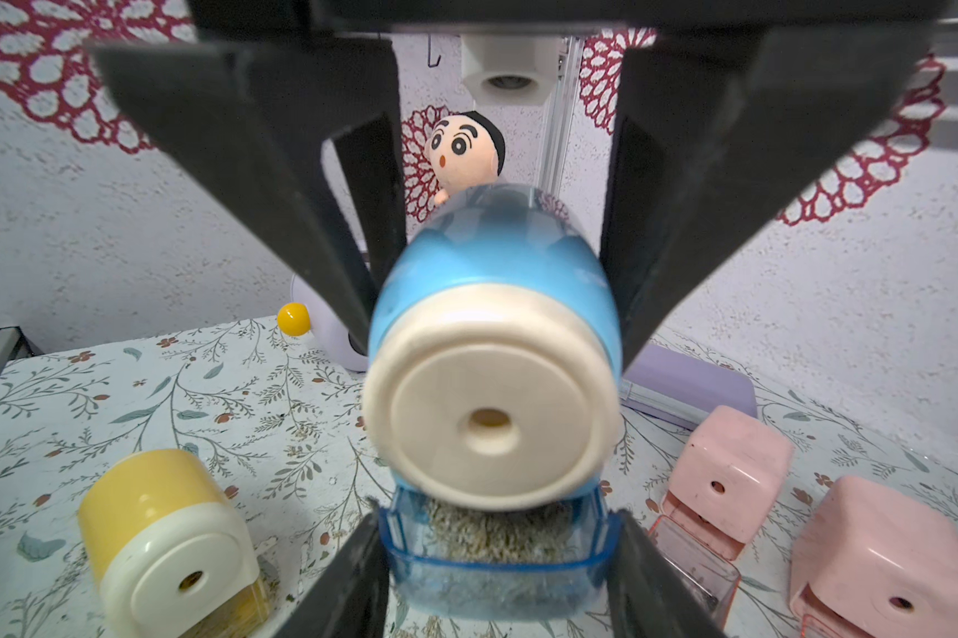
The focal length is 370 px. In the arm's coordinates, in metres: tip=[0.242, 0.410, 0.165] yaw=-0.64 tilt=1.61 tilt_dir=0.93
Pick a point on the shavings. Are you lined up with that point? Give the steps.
Shavings: pixel (488, 530)
Going straight down, the gripper lands at: (500, 538)
Error right in the picture ≈ -0.003 m
Error up in the picture ≈ -0.007 m (as if seen from straight overhead; perspective puts the point's pixel above the landing spot)
Picture right, in the arm's axes = (cos(yaw), sin(yaw)) = (cos(-0.64), sin(-0.64)) = (0.802, -0.597)
Picture up, in the arm's axes = (-sin(yaw), cos(yaw)) = (0.597, 0.802)
Move = error right · picture right + error up · picture up = -0.003 · (0.802, -0.597) + (-0.007) · (0.597, 0.802) = (-0.007, -0.004) m
New position = tip + move = (0.242, 0.410) + (-0.007, -0.004) = (0.235, 0.406) m
Length of the move = √((-0.007)² + (-0.004)²) = 0.008 m
Lined up (within 0.02 m)? 0.008 < 0.02, so yes
